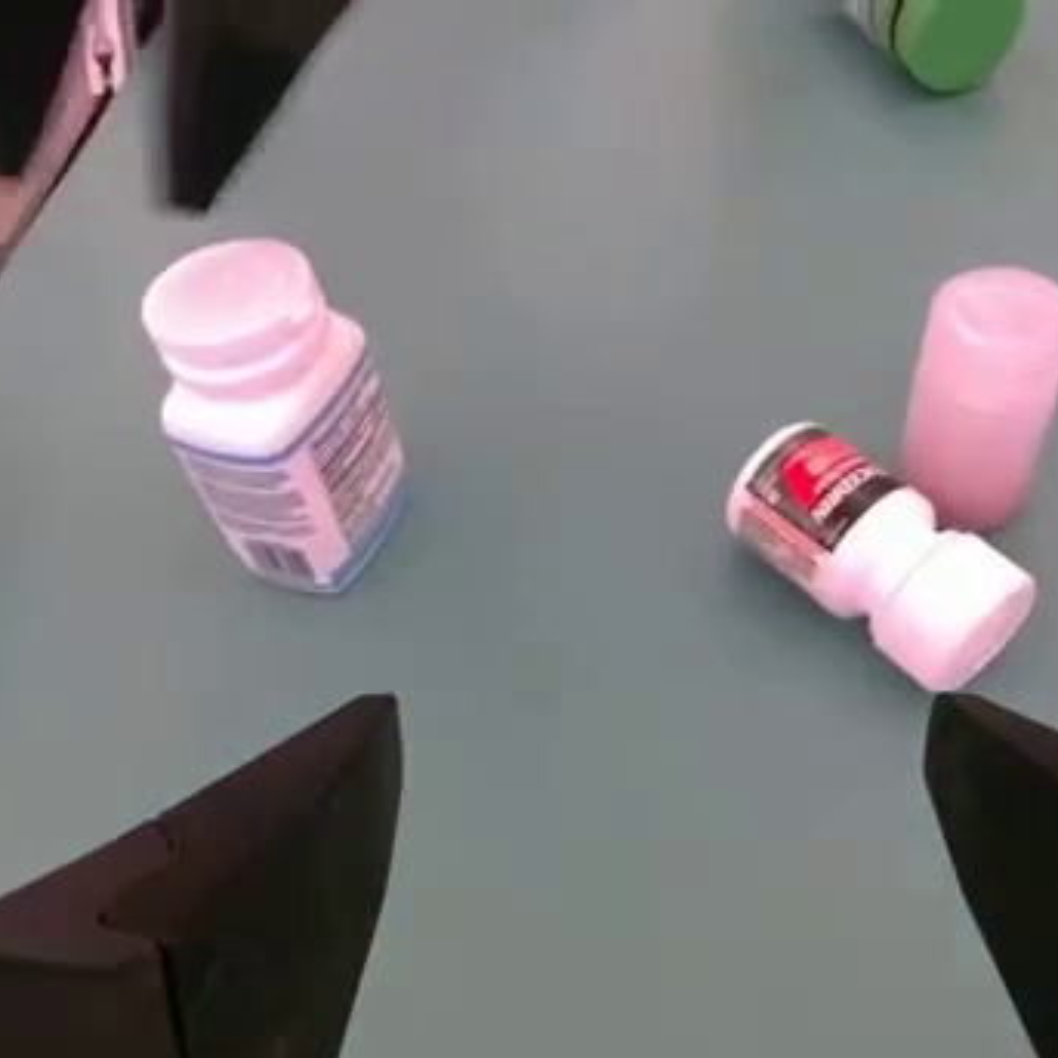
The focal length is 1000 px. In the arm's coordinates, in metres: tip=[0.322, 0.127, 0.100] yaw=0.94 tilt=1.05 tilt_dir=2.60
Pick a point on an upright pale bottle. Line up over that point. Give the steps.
Upright pale bottle: at (994, 390)
Where the gripper would land: (703, 1015)
Gap right in the picture ≈ 0.077 m
Gap up in the picture ≈ 0.117 m
Picture right, in the arm's axes = (cos(yaw), sin(yaw)) = (cos(0.94), sin(0.94)) = (0.590, 0.808)
Picture up, in the arm's axes = (-sin(yaw), cos(yaw)) = (-0.808, 0.590)
Move = gap right × picture right + gap up × picture up = 0.077 × (0.590, 0.808) + 0.117 × (-0.808, 0.590) = (-0.049, 0.131) m
New position = tip + move = (0.322, 0.127) + (-0.049, 0.131) = (0.273, 0.258) m
Length of the move = √((-0.049)² + 0.131²) = 0.140 m
Lined up to begin with (within 0.02 m)? 0.140 ≥ 0.02, so no
